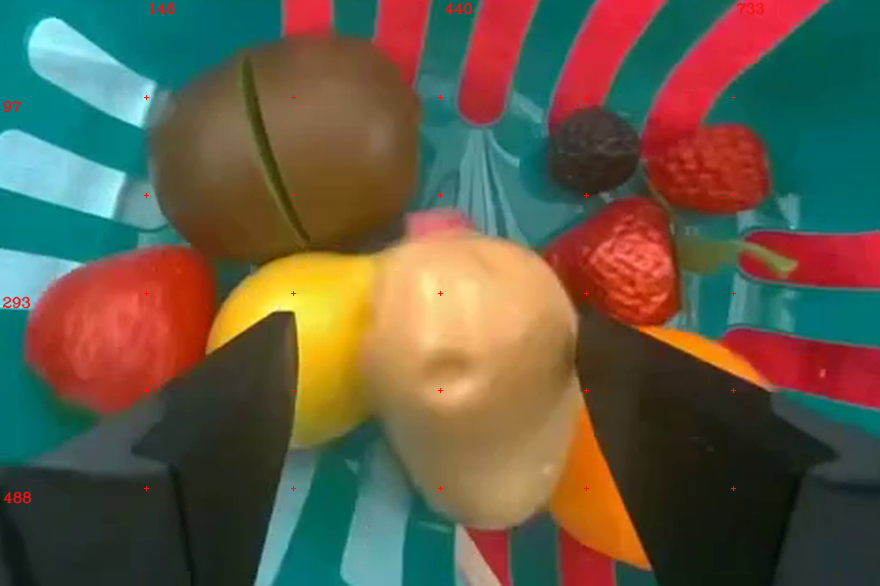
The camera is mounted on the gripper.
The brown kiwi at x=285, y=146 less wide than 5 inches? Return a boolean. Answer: true
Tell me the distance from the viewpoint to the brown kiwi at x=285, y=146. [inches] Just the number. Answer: 5.0
